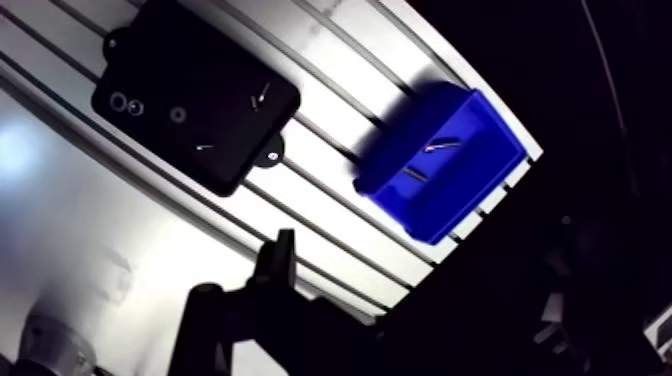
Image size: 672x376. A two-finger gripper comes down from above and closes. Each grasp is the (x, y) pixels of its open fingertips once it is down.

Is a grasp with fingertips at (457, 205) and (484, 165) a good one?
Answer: No

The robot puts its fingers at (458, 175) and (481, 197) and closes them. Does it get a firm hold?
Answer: Yes

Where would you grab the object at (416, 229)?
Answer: [[376, 145], [410, 168]]

